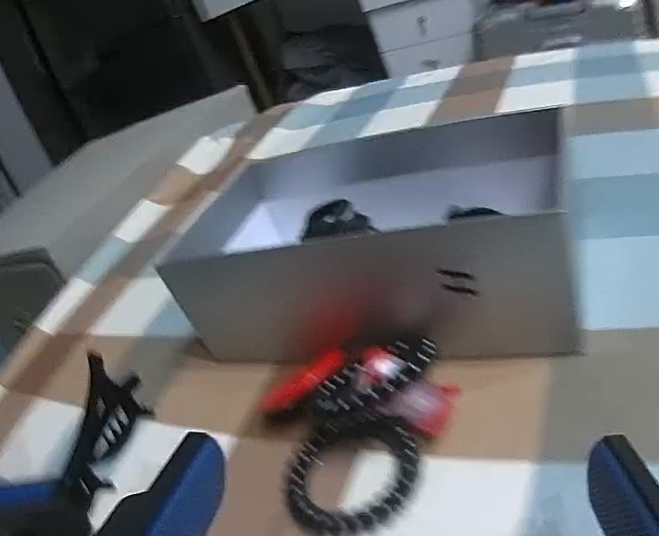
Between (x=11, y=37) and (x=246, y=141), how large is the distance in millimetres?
2487

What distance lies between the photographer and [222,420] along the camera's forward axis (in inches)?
9.31

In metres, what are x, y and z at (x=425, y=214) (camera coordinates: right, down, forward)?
(0.051, -0.029, 0.284)

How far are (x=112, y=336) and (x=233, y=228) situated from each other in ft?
0.429

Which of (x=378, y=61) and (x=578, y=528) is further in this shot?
(x=378, y=61)

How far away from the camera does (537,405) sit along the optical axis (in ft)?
0.575

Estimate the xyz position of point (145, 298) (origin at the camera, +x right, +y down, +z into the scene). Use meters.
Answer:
(-0.135, 0.021, 0.377)

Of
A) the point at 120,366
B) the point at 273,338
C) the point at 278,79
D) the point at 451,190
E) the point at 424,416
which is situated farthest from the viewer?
the point at 278,79

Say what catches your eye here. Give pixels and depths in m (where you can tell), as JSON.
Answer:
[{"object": "bracelet", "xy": [356, 487]}, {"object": "box", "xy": [394, 263], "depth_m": 0.190}]

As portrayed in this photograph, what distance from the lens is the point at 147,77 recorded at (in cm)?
203.6

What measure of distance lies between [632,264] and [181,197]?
0.438 m

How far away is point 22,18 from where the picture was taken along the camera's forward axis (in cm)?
212.7

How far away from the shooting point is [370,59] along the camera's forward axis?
73.25 inches

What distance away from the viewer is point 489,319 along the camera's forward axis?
189 millimetres

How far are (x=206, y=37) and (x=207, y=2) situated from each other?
0.563 ft

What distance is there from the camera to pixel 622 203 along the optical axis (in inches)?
9.82

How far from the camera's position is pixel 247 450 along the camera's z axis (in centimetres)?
21.5

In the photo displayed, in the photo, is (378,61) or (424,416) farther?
(378,61)
